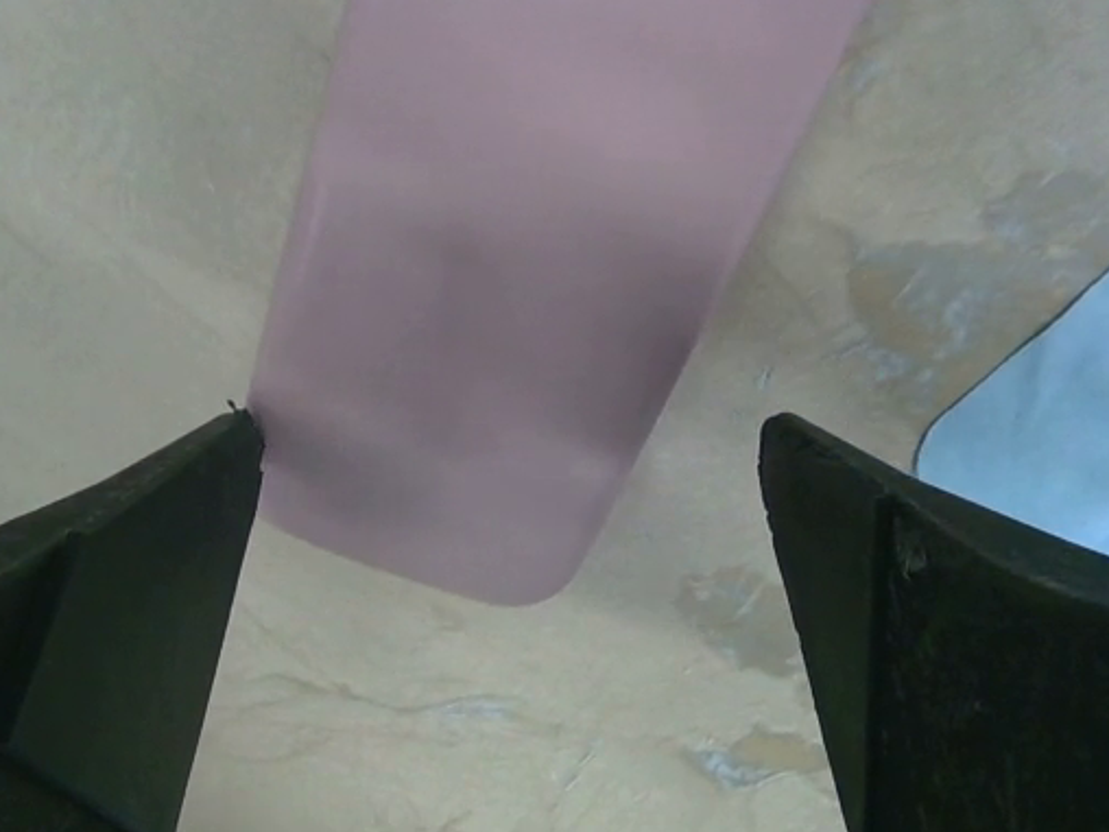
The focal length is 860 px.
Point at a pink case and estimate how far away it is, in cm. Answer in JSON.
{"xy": [603, 14], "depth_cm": 11.8}
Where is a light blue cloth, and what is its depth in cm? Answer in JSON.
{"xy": [1075, 444], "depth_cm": 17.1}
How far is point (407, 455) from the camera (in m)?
0.150
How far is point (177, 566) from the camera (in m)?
0.112
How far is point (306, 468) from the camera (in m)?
0.152
